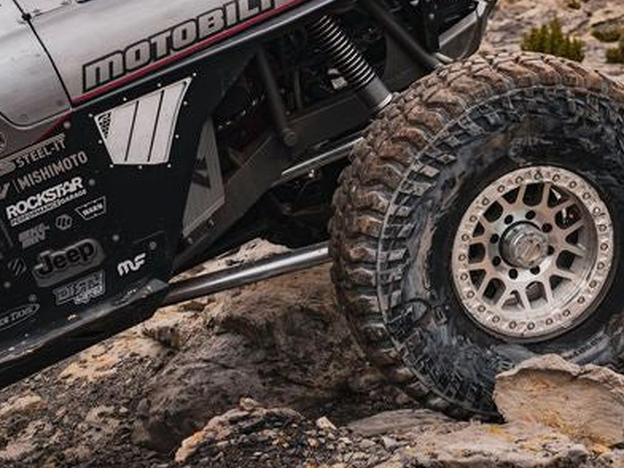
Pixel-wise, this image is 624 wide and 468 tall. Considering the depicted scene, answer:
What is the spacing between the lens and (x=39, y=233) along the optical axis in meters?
3.66

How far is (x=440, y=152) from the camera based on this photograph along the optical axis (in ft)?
12.0

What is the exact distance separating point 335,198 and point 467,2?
1.36 meters

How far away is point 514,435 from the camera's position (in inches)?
136

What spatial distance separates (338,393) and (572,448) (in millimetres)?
1653

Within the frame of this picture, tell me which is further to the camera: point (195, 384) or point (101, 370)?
point (101, 370)

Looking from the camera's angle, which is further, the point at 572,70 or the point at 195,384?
the point at 195,384

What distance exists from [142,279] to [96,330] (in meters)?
0.24

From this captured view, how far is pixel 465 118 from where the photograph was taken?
3.70 meters

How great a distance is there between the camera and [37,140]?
11.7 ft

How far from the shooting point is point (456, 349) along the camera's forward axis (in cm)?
380

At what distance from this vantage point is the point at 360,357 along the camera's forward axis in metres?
4.78

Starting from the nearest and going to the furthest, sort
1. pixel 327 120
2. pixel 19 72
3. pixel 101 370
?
pixel 19 72, pixel 327 120, pixel 101 370

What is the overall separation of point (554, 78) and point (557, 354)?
3.47 ft

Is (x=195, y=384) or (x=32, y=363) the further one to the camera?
(x=195, y=384)

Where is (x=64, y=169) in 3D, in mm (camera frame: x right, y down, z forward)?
(-846, -224, 3633)

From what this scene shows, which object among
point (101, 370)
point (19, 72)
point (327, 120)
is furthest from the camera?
point (101, 370)

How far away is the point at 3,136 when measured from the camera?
352cm

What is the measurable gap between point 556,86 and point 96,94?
167 cm

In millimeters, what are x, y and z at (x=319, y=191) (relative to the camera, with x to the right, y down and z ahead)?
(35, -194, 4723)

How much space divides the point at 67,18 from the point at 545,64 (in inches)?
69.7

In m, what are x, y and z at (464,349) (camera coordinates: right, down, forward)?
(0.57, 0.43, 3.81)

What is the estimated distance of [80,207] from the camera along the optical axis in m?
3.68
